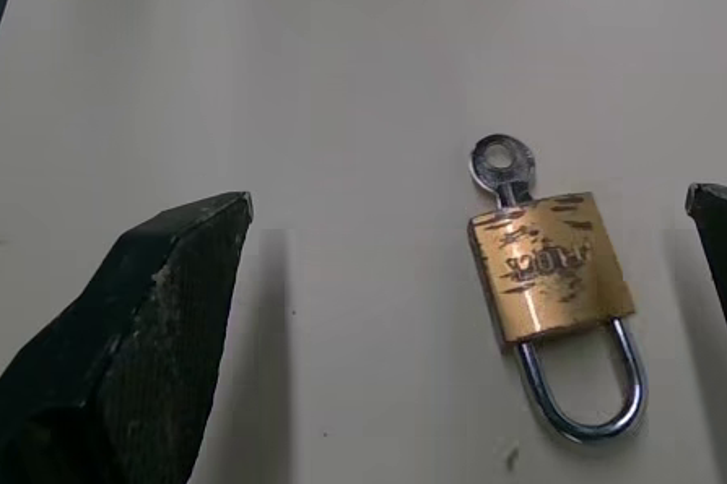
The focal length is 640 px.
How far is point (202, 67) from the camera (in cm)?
14.4
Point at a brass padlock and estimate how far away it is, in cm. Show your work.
Location: (547, 260)
Edge pixels: (505, 136), (606, 438)
Apparent size = √((606 − 505)² + (438 − 136)²) = 318 px
Actual size ≈ 5.7 cm
Distance = focal length × actual size / apparent size = 640 × 5.7 / 318 = 11.5 cm
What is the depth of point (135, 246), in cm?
7.4
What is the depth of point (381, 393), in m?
0.108
